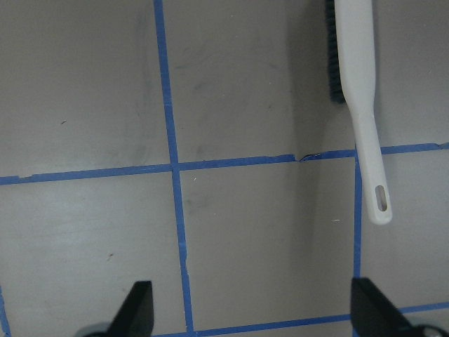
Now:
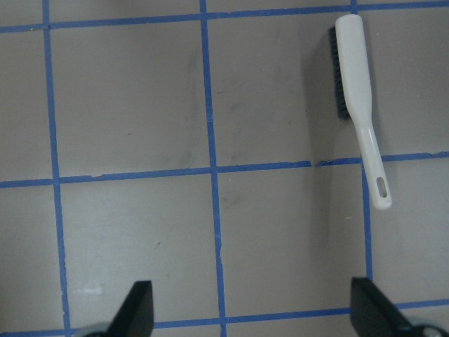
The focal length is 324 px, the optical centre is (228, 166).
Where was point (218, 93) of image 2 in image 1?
[178, 68]
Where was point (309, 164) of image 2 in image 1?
[293, 159]
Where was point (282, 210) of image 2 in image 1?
[259, 213]
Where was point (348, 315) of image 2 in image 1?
[331, 324]
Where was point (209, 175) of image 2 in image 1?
[169, 173]
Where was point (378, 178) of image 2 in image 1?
[377, 187]
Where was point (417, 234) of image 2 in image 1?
[413, 237]
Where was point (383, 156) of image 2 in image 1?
[382, 149]
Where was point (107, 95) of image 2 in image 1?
[29, 72]
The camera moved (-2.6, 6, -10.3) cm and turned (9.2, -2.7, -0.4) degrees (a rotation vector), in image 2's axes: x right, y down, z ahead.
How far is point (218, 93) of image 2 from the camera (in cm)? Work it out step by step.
Same point in image 1: (178, 68)
Lens distortion: small
Corrected for the turn = (178, 68) rotated by (-9.2, 2.7, 0.4) degrees = (195, 123)
Parallax in y = 123 − 93 = 30 px
Pixels from centre = 123 − 166 = -43 px
Depth = (focal length × move down − pixels from centre × move ahead) / parallax = (324 × 6 − (-43) × (-10.3)) / 30 = (1944 − 442.9) / 30 = 1501.1 / 30 = 50.0 cm
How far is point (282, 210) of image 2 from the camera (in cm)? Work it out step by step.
Same point in image 1: (259, 213)
Lens distortion: small
Corrected for the turn = (259, 213) rotated by (-9.2, 2.7, 0.4) degrees = (275, 269)
Parallax in y = 269 − 210 = 59 px
Pixels from centre = 269 − 166 = 103 px
Depth = (focal length × move down − pixels from centre × move ahead) / parallax = (324 × 6 − 103 × (-10.3)) / 59 = (1944 − (-1060.9)) / 59 = 3004.9 / 59 = 50.9 cm
